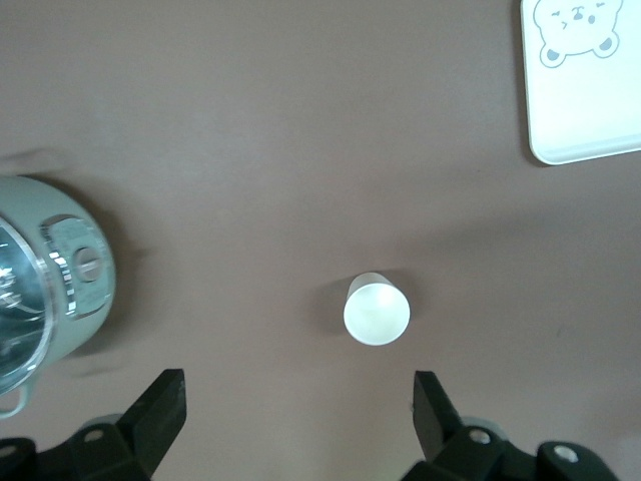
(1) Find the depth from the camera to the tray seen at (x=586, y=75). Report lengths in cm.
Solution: About 47.0 centimetres.
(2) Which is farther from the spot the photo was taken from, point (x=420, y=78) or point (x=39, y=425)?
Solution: Point (x=39, y=425).
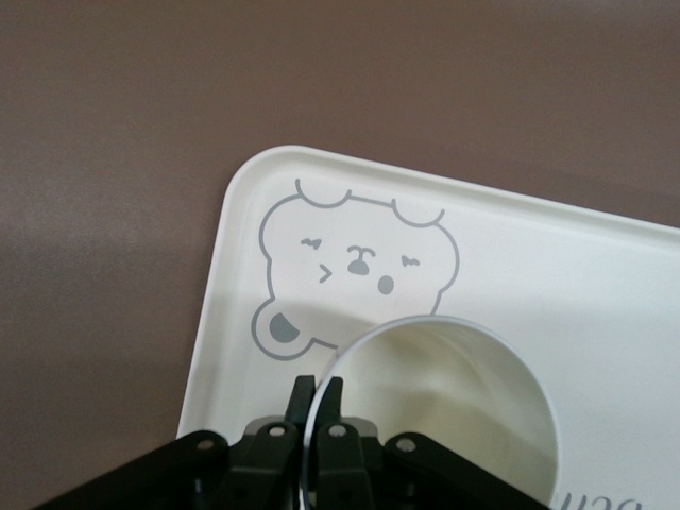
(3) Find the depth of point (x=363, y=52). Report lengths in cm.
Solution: About 21.6 centimetres.
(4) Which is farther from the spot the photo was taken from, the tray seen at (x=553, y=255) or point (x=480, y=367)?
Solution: The tray seen at (x=553, y=255).
